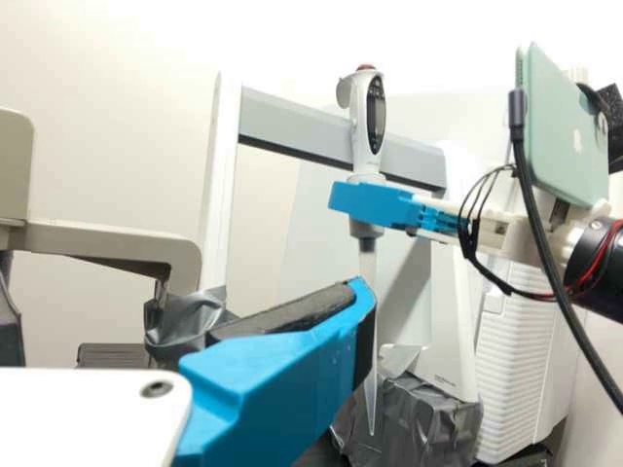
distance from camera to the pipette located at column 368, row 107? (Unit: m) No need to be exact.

0.42

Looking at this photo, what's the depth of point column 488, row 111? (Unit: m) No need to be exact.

0.52

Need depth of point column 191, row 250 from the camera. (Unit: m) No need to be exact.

0.33

